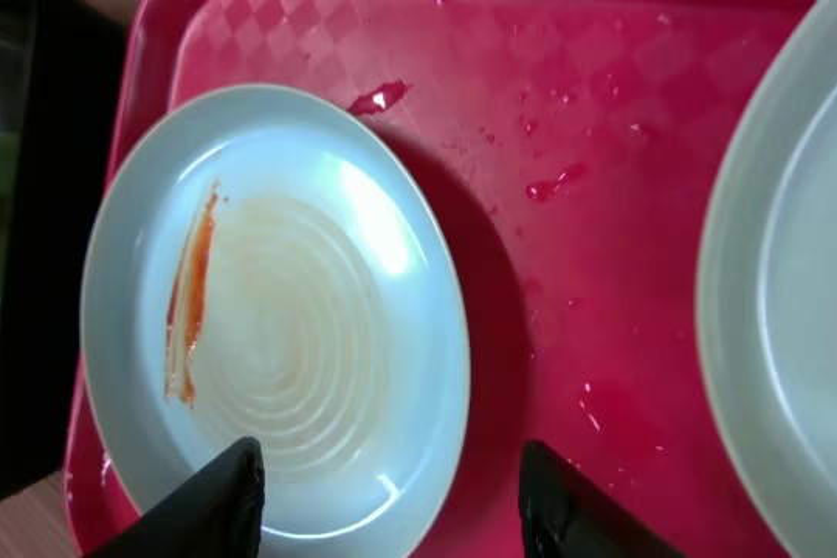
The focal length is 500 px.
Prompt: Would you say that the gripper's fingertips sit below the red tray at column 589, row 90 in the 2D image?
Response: Yes

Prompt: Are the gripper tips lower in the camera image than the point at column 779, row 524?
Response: No

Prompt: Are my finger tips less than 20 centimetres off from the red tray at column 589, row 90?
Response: Yes

